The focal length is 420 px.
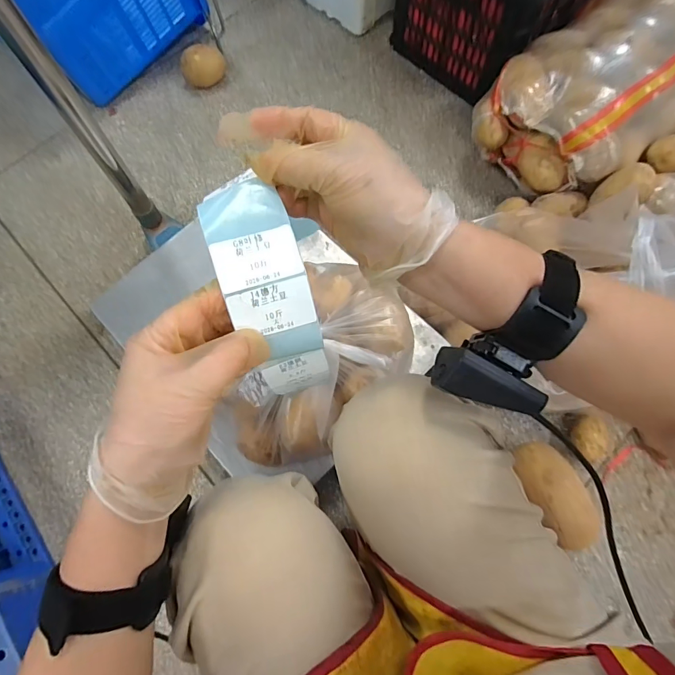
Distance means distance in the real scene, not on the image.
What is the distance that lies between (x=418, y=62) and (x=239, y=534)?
3.764 feet

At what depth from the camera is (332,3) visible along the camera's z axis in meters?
1.060

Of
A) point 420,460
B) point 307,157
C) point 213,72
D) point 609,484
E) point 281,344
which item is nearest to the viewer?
point 307,157

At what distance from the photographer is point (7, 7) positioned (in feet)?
1.475

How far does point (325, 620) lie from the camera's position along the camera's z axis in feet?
0.930

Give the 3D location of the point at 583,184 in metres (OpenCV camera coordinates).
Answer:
(0.442, -0.276, 0.777)

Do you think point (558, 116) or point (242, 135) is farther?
point (558, 116)

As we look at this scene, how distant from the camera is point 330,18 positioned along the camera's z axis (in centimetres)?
110.3

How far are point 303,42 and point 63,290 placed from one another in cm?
84.9

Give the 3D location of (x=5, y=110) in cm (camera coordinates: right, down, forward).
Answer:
(-81.5, -55.6, 99.3)

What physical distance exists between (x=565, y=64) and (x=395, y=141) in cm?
34.2

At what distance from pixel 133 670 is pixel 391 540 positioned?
0.607ft

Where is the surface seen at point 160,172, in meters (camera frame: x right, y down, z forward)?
(-0.412, -0.383, 0.953)

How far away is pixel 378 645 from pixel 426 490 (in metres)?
0.120

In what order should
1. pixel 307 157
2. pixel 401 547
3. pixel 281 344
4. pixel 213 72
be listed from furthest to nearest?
pixel 213 72
pixel 401 547
pixel 281 344
pixel 307 157

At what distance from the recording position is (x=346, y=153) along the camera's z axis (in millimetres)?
235

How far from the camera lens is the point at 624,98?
73.8 centimetres

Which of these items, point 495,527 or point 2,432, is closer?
point 495,527

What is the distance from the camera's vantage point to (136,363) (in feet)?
0.752

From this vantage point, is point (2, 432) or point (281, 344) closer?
point (281, 344)

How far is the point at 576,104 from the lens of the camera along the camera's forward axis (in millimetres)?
752

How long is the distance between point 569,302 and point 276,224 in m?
0.176

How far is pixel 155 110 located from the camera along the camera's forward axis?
100.6 cm
